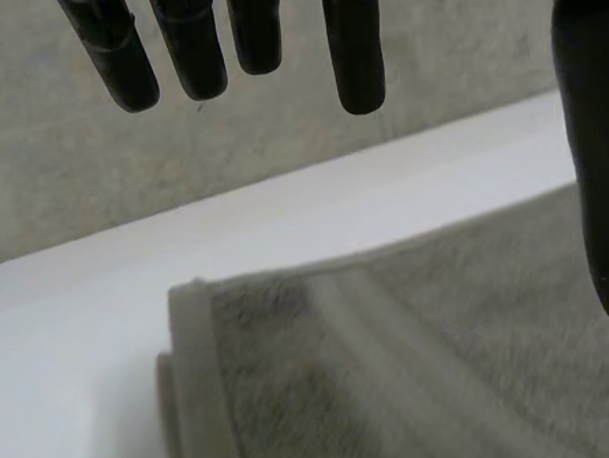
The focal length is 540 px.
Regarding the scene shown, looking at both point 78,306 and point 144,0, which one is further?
point 144,0

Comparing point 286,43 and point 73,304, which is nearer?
point 73,304

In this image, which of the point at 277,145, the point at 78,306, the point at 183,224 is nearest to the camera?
the point at 78,306

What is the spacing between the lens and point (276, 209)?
0.517m

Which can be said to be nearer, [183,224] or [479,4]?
[183,224]

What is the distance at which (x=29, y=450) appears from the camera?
270mm

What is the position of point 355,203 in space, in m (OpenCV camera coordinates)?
(0.047, -0.023, 0.480)

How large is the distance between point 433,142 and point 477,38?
0.550 ft

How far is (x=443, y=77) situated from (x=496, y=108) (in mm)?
93

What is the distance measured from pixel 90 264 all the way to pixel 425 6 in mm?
470

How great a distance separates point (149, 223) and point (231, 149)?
0.396ft

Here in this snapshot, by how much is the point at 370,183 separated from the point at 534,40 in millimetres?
359

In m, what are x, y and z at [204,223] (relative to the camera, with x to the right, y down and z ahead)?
(-0.096, -0.005, 0.531)

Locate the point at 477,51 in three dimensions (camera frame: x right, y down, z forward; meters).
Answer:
(0.221, -0.228, 0.667)

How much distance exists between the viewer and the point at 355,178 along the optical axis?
0.547 m

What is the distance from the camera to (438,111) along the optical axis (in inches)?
26.52

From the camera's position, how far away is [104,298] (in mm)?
417

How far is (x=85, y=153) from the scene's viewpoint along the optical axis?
1.877ft

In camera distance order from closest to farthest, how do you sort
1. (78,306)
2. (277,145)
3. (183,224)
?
(78,306), (183,224), (277,145)

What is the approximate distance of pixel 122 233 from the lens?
1.870ft

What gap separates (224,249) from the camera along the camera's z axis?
17.81 inches

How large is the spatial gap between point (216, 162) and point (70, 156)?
147 mm

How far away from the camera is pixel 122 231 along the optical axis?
576mm
